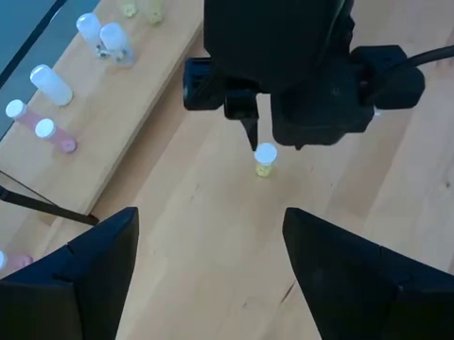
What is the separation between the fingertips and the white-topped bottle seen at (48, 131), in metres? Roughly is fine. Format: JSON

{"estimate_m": 0.34}

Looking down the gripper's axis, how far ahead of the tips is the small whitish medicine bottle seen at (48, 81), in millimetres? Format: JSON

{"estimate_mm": 354}

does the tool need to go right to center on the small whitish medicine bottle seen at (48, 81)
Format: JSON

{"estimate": false}

